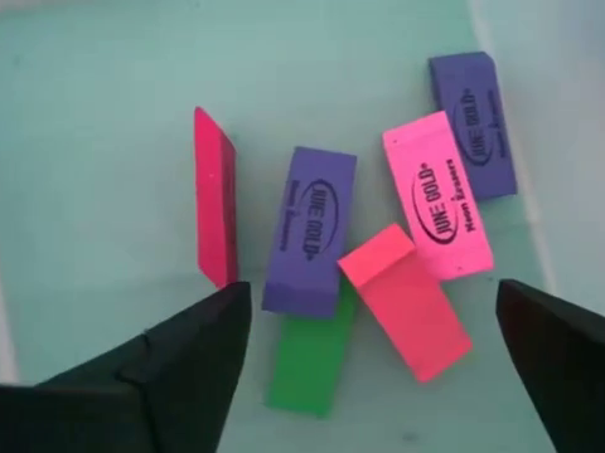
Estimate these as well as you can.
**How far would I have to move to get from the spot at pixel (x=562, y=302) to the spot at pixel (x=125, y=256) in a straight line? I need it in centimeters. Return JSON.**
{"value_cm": 12.2}

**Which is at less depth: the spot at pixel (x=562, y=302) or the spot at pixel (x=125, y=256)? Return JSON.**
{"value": "spot at pixel (x=562, y=302)"}

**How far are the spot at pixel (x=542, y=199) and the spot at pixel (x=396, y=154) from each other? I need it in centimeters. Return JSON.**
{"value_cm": 5.4}

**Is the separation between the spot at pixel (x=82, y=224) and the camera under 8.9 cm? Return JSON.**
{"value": false}

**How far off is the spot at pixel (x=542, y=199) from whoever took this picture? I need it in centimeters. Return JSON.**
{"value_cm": 13.0}

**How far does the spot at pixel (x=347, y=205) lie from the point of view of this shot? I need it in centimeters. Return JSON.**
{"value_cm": 11.9}

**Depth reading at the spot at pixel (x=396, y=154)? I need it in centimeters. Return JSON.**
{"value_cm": 12.5}

